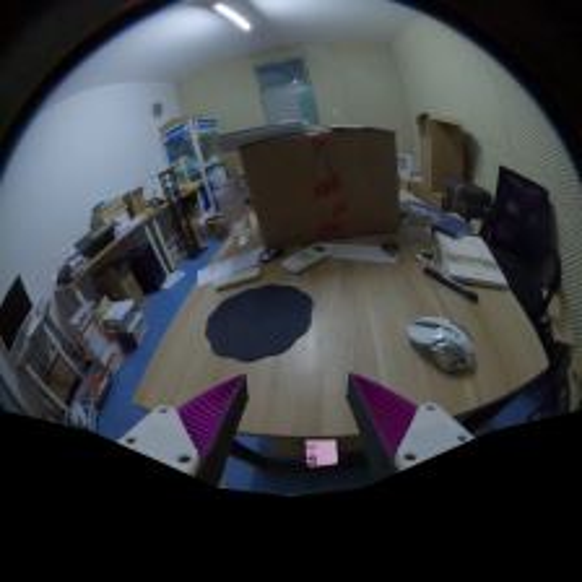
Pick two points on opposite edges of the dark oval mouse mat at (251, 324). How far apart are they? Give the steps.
Real size ~ 21.0 cm
Endpoints: (206, 336), (309, 310)
Size in the image = sqrt((309 - 206)**2 + (336 - 310)**2) = 106 px
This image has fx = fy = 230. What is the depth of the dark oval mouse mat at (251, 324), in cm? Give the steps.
Depth = focal length * real size / size in the image = 230 * 21.0 / 106 = 45.6 cm
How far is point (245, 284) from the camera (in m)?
0.546
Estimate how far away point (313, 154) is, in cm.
49.1
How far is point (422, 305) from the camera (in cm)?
37.8
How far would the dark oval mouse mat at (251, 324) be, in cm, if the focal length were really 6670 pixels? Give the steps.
Depth = focal length * real size / size in the image = 6670 * 21.0 / 106 = 1321.4 cm
